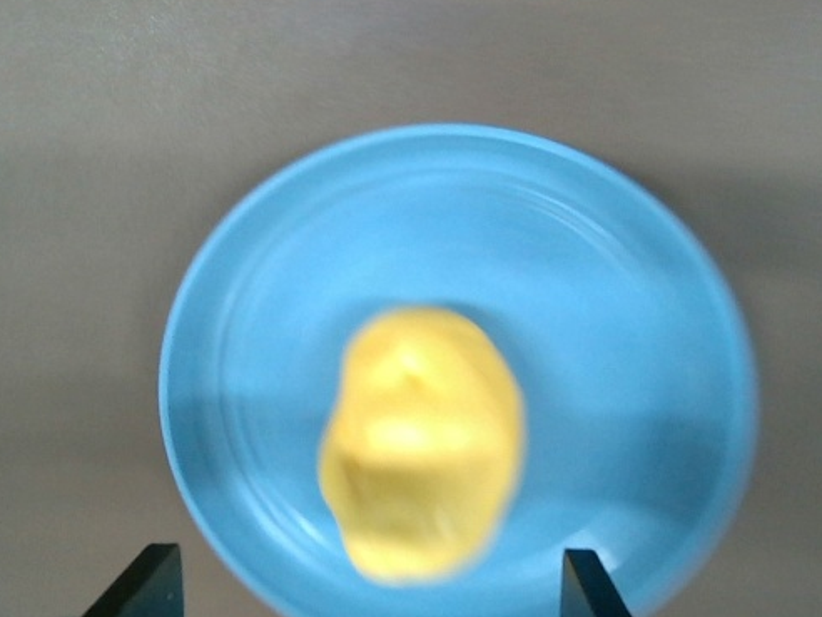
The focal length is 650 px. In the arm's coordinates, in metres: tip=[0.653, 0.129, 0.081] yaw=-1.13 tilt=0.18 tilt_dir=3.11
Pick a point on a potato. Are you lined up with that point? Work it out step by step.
Potato: at (420, 442)
Spot straight below the gripper: (391, 494)
Offset right in the image ≈ 0.009 m
Offset up in the image ≈ 0.018 m
Image right, in the arm's axes = (cos(yaw), sin(yaw)) = (cos(-1.13), sin(-1.13)) = (0.427, -0.904)
Image up, in the arm's axes = (-sin(yaw), cos(yaw)) = (0.904, 0.427)
Move = offset right × image right + offset up × image up = 0.009 × (0.427, -0.904) + 0.018 × (0.904, 0.427) = (0.020, 0.000) m
Goal = tip + move = (0.653, 0.129) + (0.020, 0.000) = (0.673, 0.129) m
Distance to move = √(0.020² + 0.000²) = 0.02000 m
Lined up (within 0.02 m)? 0.02000 ≥ 0.02, so no
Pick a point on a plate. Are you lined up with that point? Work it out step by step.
Plate: at (634, 323)
Spot straight below the gripper: (391, 494)
Offset right in the image ≈ 0.078 m
Offset up in the image ≈ 0.043 m
Image right, in the arm's axes = (cos(yaw), sin(yaw)) = (cos(-1.13), sin(-1.13)) = (0.427, -0.904)
Image up, in the arm's axes = (-sin(yaw), cos(yaw)) = (0.904, 0.427)
Move = offset right × image right + offset up × image up = 0.078 × (0.427, -0.904) + 0.043 × (0.904, 0.427) = (0.072, -0.052) m
Goal = tip + move = (0.653, 0.129) + (0.072, -0.052) = (0.725, 0.077) m
Distance to move = √(0.072² + (-0.052)²) = 0.089 m
Lined up (within 0.02 m)? 0.089 ≥ 0.02, so no
